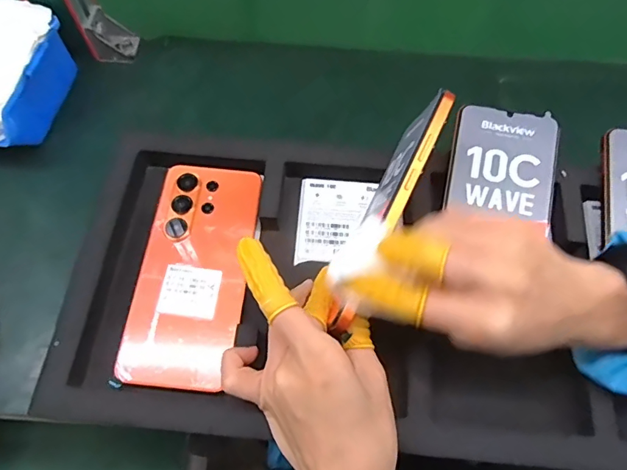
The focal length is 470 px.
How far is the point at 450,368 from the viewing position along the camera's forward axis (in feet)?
1.02

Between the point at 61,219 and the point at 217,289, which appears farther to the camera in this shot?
the point at 61,219

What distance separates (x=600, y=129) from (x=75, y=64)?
0.54 meters

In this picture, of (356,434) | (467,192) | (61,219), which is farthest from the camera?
(61,219)

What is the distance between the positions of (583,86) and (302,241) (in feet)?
1.20

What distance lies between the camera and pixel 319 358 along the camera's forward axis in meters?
0.24

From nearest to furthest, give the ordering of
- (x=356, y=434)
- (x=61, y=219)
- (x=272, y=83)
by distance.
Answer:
1. (x=356, y=434)
2. (x=61, y=219)
3. (x=272, y=83)

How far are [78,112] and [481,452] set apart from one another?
45.8cm

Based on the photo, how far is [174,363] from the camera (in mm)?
315

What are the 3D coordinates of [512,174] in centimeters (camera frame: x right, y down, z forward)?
(15.0, -4.6, 35.5)

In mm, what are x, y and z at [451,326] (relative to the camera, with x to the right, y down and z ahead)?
(72, 48, 244)

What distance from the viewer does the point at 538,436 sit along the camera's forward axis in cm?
29.3

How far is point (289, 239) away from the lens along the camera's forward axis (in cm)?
36.7

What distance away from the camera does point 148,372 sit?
31.1 centimetres

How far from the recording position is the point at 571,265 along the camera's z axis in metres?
0.27

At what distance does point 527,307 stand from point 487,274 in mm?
27

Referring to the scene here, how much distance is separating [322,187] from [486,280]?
0.18 m

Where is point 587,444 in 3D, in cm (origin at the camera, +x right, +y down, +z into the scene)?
(16.8, 12.9, 28.9)

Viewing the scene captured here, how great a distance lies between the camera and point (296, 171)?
0.38 m

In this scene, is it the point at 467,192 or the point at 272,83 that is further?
the point at 272,83

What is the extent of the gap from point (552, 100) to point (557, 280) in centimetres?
33.0

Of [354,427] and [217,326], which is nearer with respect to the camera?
[354,427]

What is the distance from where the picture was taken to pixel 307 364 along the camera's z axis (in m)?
0.24
